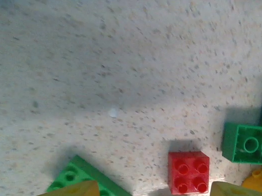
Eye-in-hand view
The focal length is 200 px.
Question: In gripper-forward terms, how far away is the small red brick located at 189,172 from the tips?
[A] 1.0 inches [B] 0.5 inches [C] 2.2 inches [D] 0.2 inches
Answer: [C] 2.2 inches

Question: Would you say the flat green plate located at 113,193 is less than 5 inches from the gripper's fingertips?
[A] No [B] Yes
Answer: [B] Yes

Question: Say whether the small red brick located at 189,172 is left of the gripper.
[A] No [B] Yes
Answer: [A] No

